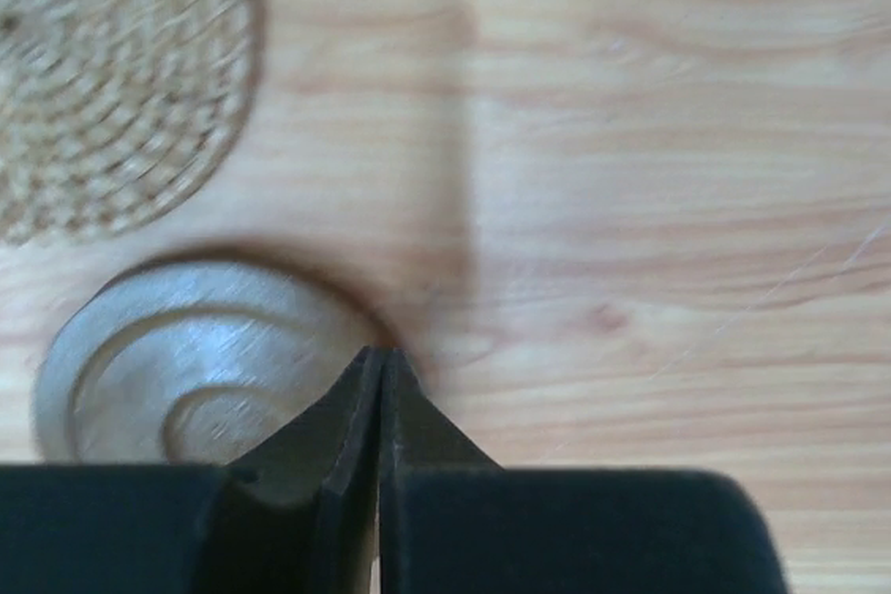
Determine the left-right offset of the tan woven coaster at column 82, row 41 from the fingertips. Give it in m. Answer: Left 0.066 meters.
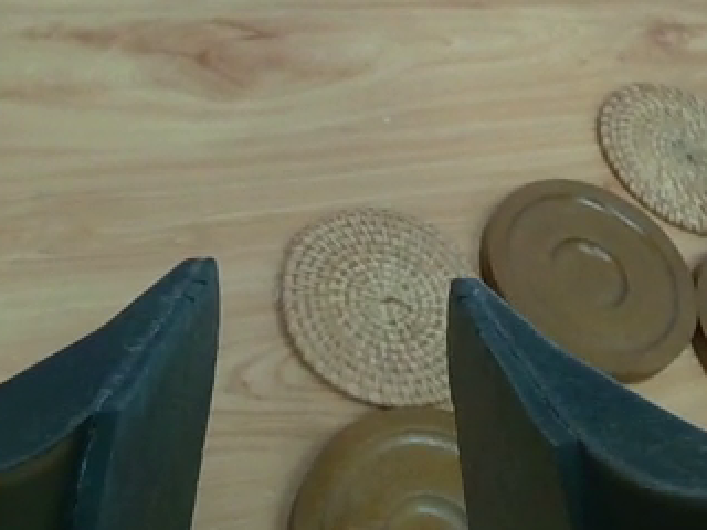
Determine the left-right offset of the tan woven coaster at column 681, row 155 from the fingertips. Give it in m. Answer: Right 0.194 meters.
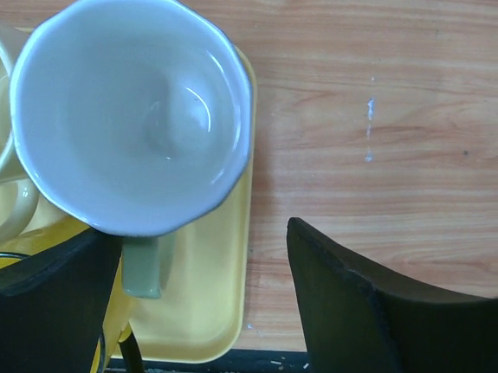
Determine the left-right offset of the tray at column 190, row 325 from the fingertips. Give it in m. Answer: Left 0.014 meters.
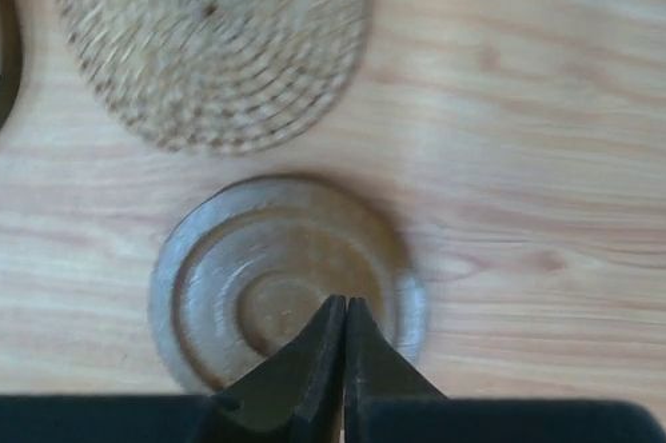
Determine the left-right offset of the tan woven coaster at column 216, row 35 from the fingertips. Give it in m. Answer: Left 0.047 meters.
